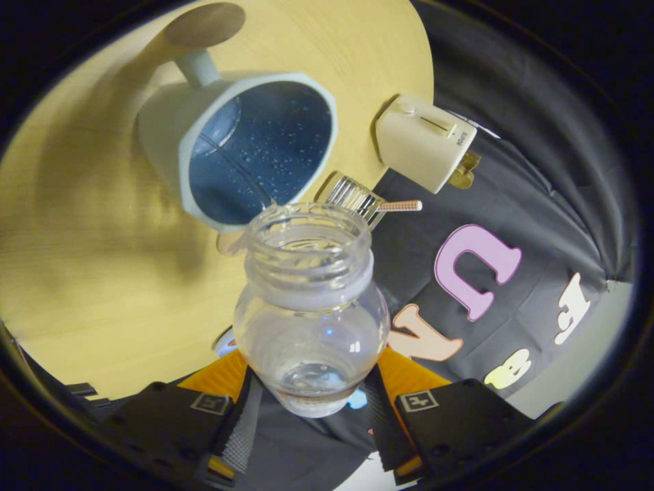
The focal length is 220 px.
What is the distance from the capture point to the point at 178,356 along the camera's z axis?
14.14 inches

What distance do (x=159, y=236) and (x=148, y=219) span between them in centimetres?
2.8

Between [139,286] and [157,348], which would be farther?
[157,348]

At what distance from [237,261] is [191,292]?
0.095 metres

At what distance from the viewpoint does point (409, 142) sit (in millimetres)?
326

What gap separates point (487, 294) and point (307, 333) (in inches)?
34.44

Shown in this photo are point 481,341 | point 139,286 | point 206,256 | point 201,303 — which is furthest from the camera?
point 481,341

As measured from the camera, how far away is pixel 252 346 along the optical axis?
0.085m

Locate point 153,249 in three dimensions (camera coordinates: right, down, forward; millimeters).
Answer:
(-179, 3, 181)

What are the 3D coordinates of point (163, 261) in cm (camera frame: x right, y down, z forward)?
(-18.5, 1.9, 20.3)

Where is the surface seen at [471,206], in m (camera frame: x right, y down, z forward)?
(0.546, -0.175, 0.708)

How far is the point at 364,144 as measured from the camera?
39.5cm

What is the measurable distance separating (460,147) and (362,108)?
0.174 meters

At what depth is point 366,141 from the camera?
395mm

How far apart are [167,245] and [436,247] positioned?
789mm

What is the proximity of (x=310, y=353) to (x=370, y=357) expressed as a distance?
0.028 meters

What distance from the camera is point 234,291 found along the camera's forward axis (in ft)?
1.309

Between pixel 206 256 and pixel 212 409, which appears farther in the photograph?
pixel 206 256

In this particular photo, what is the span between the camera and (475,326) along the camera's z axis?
67.5 cm

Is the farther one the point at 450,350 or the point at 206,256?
the point at 450,350

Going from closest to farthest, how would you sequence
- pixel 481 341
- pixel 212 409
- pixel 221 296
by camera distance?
1. pixel 212 409
2. pixel 221 296
3. pixel 481 341

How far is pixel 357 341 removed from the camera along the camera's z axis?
0.276ft

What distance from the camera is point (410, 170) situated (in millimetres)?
443
